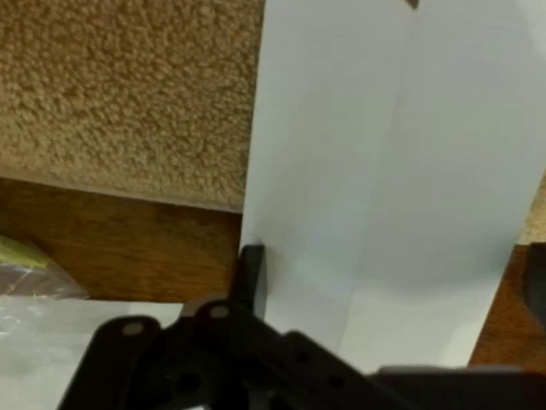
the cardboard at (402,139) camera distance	15.3 cm
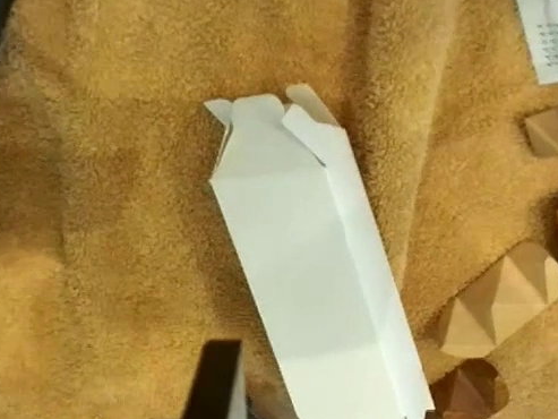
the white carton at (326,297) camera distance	34.5 cm
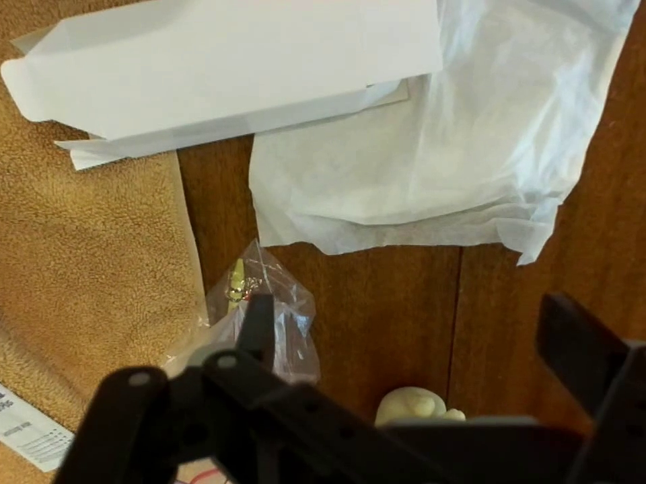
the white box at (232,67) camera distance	22.5 cm
